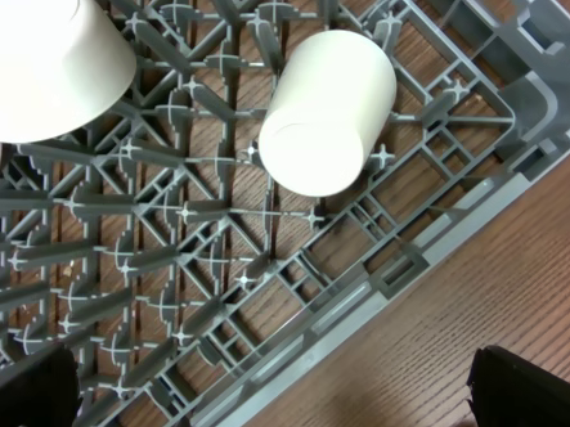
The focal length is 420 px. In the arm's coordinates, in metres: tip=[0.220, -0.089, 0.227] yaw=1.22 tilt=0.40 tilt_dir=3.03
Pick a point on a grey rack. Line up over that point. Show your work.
Grey rack: pixel (139, 189)
Going straight down, the gripper lands at: (305, 250)
Offset right in the picture ≈ -0.136 m
Offset up in the picture ≈ 0.045 m
Picture right, in the arm's axes = (cos(yaw), sin(yaw)) = (cos(1.22), sin(1.22)) = (0.344, 0.939)
Picture up, in the arm's axes = (-sin(yaw), cos(yaw)) = (-0.939, 0.344)
Move = offset right · picture right + offset up · picture up = -0.136 · (0.344, 0.939) + 0.045 · (-0.939, 0.344) = (-0.089, -0.112) m
New position = tip + move = (0.220, -0.089) + (-0.089, -0.112) = (0.131, -0.201) m
Distance to move = √((-0.089)² + (-0.112)²) = 0.143 m
Lined up before moving (within 0.02 m)? 0.143 ≥ 0.02, so no
